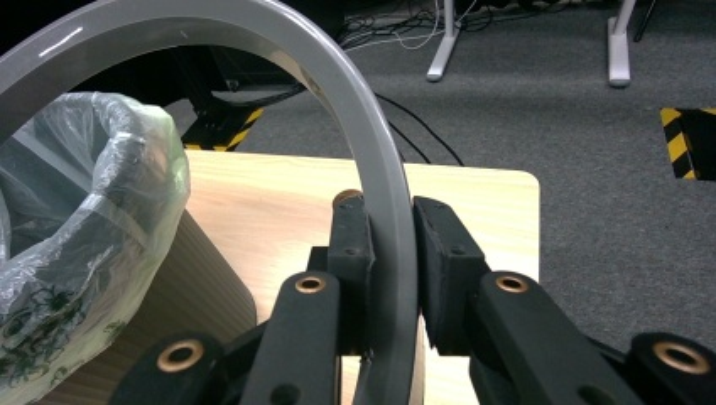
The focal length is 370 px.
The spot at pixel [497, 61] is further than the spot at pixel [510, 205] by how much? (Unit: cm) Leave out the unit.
125.7
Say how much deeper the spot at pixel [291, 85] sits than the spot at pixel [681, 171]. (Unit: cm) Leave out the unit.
78.7
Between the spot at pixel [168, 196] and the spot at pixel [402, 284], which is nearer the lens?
spot at pixel [402, 284]
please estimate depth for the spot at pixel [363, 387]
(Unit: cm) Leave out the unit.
8.3
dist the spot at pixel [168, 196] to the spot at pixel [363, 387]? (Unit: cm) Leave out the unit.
22.8
